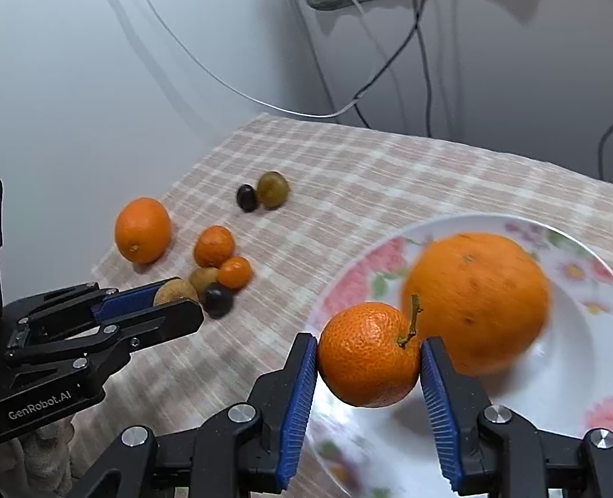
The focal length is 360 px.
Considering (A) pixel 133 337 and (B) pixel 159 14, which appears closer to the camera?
(A) pixel 133 337

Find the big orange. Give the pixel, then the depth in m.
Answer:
[479, 303], 0.136 m

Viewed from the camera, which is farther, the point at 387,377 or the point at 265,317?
the point at 265,317

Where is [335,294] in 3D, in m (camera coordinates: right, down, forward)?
(0.017, 0.027, 0.209)

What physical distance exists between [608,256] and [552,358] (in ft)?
0.304

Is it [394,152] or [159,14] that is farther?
[159,14]

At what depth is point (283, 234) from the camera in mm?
317

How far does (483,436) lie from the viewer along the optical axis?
2.67 inches

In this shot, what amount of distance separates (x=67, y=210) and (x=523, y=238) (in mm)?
492

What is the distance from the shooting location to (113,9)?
0.334m

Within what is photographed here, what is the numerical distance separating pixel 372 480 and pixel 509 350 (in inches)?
3.36

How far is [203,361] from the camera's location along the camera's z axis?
253 millimetres

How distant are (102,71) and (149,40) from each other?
76mm

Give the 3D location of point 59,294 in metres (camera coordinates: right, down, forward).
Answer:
(-0.167, 0.029, 0.198)

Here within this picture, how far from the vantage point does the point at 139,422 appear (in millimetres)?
235

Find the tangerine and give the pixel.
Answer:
(370,362)

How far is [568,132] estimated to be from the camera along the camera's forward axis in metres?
0.344

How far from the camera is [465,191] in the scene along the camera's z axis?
0.268 meters

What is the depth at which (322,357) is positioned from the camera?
0.117 metres
